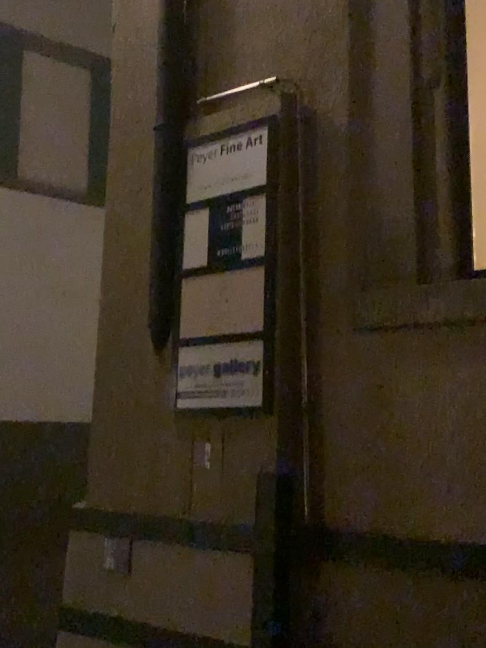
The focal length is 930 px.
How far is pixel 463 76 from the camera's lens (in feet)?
10.4

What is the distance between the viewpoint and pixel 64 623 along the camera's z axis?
135 inches

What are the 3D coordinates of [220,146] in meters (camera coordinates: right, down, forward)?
(-0.08, -0.62, 3.22)

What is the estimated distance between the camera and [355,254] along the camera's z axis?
2.93 metres

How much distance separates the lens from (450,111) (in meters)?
2.99

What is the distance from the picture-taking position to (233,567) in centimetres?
294

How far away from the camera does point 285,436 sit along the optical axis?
9.49ft

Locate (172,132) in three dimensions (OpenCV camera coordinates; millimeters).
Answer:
(-270, -734, 3521)

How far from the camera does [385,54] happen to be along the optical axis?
9.63 ft

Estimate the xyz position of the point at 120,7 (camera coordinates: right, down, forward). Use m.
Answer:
(-0.49, -1.28, 3.65)

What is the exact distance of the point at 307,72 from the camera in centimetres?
310

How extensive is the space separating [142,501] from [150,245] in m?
0.93

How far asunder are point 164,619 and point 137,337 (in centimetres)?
97

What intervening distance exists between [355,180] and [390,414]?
2.47ft

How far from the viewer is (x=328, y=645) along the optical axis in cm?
280

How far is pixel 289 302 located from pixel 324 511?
0.65 metres
